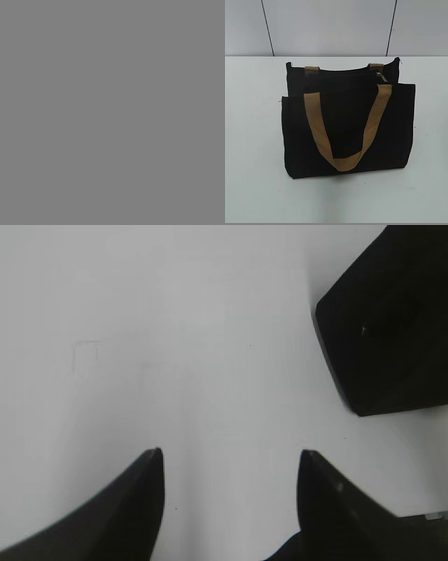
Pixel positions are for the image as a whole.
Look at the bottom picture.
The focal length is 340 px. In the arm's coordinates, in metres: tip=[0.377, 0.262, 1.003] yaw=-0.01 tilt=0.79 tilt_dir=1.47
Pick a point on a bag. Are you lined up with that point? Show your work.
Bag: at (388, 330)
Going straight down, the gripper lands at: (205, 517)
Error right in the image ≈ 0.159 m
Error up in the image ≈ 0.160 m
Image right, in the arm's axes = (cos(yaw), sin(yaw)) = (cos(-0.01), sin(-0.01)) = (1.000, -0.010)
Image up, in the arm's axes = (-sin(yaw), cos(yaw)) = (0.010, 1.000)
Move = error right × image right + error up × image up = 0.159 × (1.000, -0.010) + 0.160 × (0.010, 1.000) = (0.161, 0.158) m
Goal = tip + move = (0.377, 0.262) + (0.161, 0.158) = (0.538, 0.420) m
Distance to move = √(0.161² + 0.158²) = 0.226 m
Lined up (within 0.02 m)? 0.226 ≥ 0.02, so no
